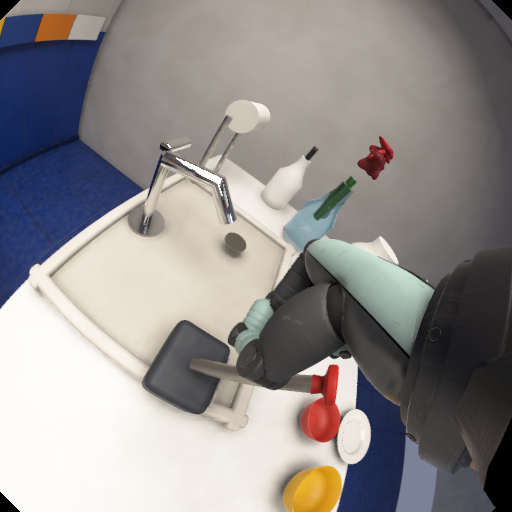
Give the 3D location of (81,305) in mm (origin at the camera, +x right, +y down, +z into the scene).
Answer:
(-289, 82, 256)

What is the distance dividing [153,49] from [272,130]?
1176 millimetres

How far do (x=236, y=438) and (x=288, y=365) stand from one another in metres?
0.357

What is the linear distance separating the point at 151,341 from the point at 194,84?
4.942 ft

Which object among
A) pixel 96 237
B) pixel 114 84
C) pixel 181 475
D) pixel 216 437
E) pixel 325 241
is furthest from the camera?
pixel 114 84

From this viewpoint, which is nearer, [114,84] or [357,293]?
[357,293]

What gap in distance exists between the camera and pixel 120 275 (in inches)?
13.03

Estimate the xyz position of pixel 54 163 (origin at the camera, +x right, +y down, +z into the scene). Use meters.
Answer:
(-1.882, -0.864, 1.168)

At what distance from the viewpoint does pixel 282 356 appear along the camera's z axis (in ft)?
0.249

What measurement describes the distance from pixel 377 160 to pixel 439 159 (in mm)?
977

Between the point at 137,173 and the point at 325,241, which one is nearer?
the point at 325,241

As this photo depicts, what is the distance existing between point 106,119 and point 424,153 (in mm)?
2548

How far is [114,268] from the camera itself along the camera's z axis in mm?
330

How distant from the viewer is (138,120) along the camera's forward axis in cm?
126.9

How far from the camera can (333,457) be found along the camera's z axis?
32.4 centimetres

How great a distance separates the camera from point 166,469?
0.185 m

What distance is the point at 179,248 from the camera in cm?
44.7

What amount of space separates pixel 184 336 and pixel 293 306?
0.258 meters

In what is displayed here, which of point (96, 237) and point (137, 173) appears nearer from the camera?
point (96, 237)

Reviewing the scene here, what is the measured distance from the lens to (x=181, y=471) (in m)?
0.193

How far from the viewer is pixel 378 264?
0.220ft

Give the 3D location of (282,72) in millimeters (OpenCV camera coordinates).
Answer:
(155, -1072, 888)

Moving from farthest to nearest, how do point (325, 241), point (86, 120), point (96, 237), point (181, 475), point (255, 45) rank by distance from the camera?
point (86, 120) → point (255, 45) → point (96, 237) → point (181, 475) → point (325, 241)
